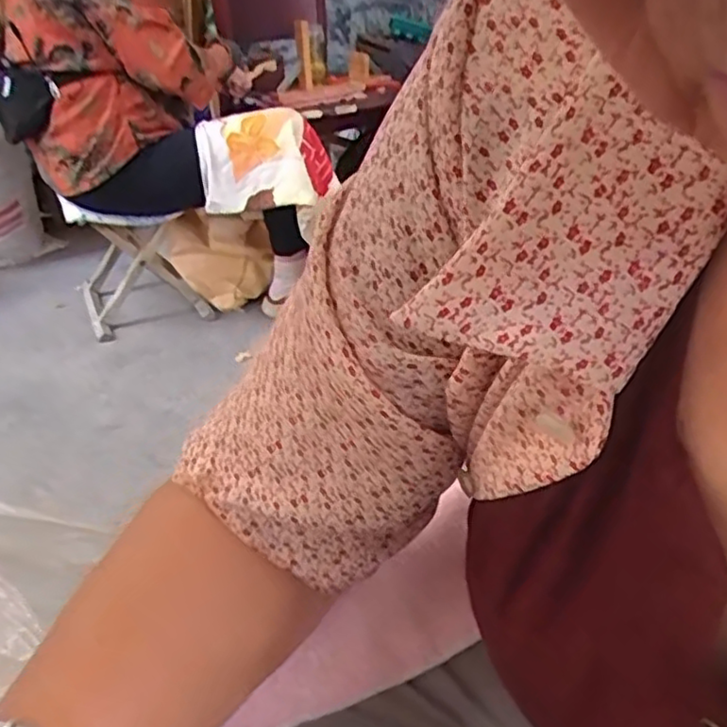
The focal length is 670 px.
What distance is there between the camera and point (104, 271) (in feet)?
5.757

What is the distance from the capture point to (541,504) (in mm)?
225

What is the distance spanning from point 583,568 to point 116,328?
1.528 m

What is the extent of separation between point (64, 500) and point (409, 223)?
106.5cm

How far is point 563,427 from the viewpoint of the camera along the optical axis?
20.4 centimetres

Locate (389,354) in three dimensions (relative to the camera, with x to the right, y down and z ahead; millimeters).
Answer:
(9, -3, 236)

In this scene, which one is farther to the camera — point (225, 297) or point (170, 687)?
point (225, 297)

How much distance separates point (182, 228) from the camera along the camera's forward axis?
157.1 centimetres

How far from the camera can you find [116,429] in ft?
4.149

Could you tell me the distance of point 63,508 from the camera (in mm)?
1111

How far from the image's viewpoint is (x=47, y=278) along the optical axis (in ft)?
6.343

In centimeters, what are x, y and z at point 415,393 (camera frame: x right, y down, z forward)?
(1.9, 1.1, 24.7)

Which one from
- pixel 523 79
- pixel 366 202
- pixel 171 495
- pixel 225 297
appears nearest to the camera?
pixel 523 79

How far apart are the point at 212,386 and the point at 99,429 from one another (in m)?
0.254

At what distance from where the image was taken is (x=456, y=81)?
20.0 cm

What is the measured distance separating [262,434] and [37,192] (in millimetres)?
2159

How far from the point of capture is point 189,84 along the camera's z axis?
4.724ft

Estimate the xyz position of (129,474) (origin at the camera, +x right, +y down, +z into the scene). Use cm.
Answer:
(-41.3, 19.6, 119.1)

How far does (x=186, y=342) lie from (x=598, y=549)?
4.785 ft

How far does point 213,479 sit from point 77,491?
3.151ft

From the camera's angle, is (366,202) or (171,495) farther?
(171,495)

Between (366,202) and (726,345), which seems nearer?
(726,345)

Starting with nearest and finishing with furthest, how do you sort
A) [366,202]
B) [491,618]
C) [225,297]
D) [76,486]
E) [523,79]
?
[523,79] < [366,202] < [491,618] < [76,486] < [225,297]
